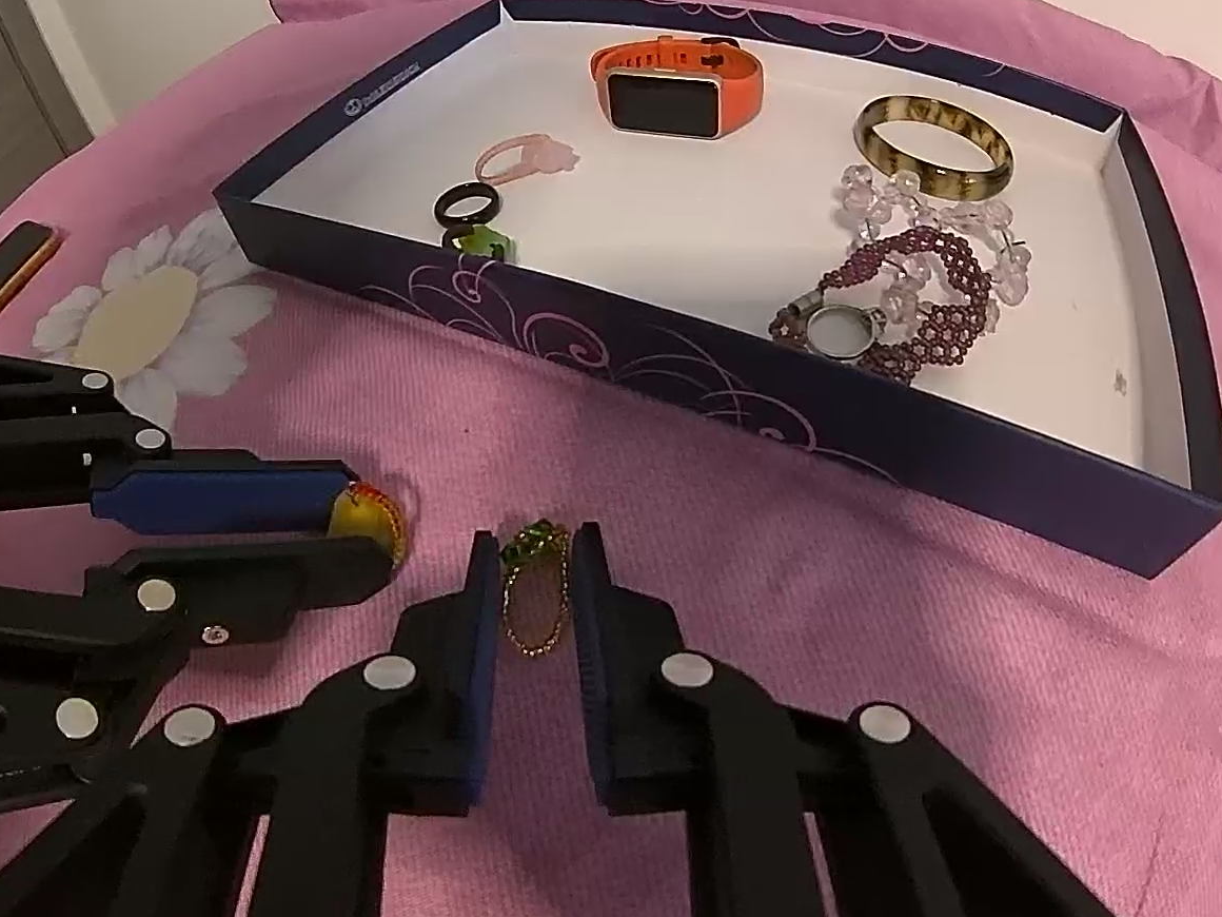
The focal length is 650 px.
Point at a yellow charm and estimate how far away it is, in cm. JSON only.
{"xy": [363, 513], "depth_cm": 13.3}
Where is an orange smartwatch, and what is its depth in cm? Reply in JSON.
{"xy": [674, 88], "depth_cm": 20.4}
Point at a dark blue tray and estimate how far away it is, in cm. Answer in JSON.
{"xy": [737, 379], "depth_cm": 12.6}
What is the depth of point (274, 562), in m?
0.111
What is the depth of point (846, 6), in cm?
25.9
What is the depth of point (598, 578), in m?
0.102
